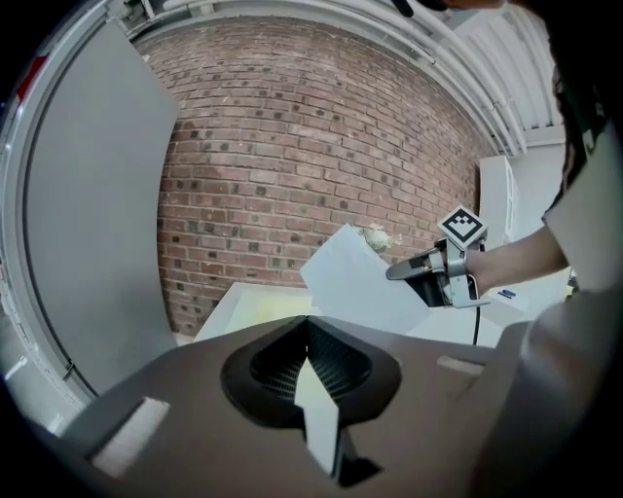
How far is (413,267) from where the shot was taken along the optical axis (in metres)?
0.223

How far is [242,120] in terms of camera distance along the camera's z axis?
19.19 inches

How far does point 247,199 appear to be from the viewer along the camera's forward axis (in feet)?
1.848

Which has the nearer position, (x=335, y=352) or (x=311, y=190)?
(x=335, y=352)

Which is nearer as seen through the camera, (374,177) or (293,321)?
(293,321)

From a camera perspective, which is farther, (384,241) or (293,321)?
(384,241)

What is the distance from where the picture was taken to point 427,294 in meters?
0.219

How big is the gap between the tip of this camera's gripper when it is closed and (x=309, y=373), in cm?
21.7

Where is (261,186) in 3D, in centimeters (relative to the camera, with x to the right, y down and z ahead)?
(-19.6, -25.0, 56.3)

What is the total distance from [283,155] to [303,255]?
0.443m

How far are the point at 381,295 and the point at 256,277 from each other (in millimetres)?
531

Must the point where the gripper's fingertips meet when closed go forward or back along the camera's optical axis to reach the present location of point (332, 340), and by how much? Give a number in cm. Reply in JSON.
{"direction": "back", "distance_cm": 3.3}

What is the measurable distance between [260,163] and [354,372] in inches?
26.43

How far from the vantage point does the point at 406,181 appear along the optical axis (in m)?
0.686

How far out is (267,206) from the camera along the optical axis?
1.915 feet

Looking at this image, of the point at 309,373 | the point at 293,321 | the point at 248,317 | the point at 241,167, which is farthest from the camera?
the point at 241,167

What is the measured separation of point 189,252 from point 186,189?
0.279 meters

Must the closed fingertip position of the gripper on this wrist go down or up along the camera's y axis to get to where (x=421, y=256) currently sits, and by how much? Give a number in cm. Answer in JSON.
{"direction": "up", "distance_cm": 3.7}

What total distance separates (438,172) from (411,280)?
99.8 centimetres

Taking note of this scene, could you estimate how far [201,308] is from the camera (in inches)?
23.88

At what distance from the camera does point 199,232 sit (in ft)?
1.794

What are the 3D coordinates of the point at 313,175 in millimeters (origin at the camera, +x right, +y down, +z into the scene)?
(21, -307, 594)

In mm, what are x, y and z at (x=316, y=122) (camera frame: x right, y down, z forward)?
(36, -568, 547)

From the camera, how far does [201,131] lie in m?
0.459

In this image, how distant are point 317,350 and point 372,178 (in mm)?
752

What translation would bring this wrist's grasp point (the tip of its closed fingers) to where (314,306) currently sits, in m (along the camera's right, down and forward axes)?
(0.014, 0.170, 0.410)

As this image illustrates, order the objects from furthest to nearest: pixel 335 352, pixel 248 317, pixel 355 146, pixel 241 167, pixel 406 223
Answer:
pixel 406 223 > pixel 355 146 > pixel 241 167 > pixel 248 317 > pixel 335 352
